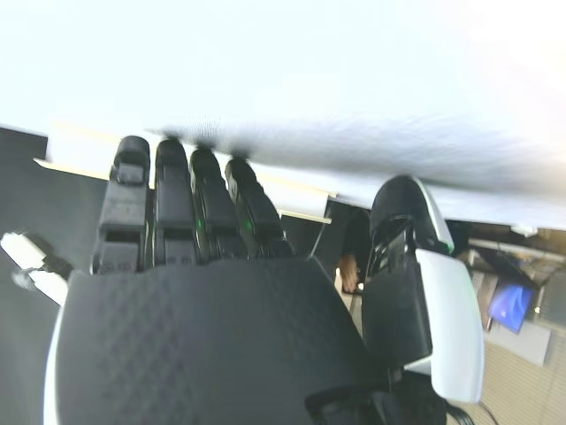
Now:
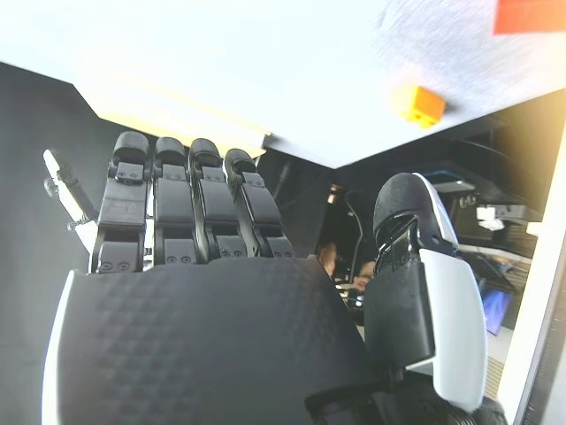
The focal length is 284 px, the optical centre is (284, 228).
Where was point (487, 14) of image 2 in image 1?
out of view
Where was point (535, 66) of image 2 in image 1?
out of view
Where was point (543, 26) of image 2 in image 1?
out of view
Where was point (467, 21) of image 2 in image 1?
out of view
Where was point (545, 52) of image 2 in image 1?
out of view
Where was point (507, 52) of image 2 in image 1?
out of view
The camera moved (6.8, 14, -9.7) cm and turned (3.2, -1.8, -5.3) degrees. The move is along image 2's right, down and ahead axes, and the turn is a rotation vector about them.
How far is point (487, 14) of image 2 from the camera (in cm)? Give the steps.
In image 1: out of view, so can't triangulate
Depth ≈ 13.4 cm
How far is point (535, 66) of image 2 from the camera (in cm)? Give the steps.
In image 1: out of view, so can't triangulate
Depth ≈ 15.6 cm
